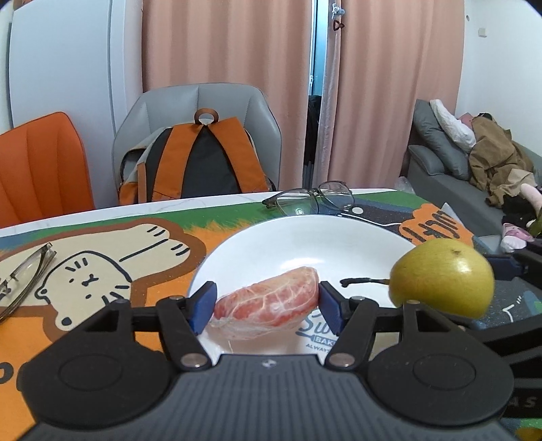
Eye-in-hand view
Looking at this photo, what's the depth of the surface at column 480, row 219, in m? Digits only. 1.091
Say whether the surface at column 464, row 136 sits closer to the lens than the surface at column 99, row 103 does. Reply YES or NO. NO
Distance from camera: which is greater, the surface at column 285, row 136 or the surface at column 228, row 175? surface at column 285, row 136
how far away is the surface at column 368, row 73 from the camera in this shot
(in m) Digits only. 1.264
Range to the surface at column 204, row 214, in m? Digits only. 0.311
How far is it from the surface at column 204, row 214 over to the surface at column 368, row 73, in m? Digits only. 1.507
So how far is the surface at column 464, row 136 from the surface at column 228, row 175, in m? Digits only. 1.821
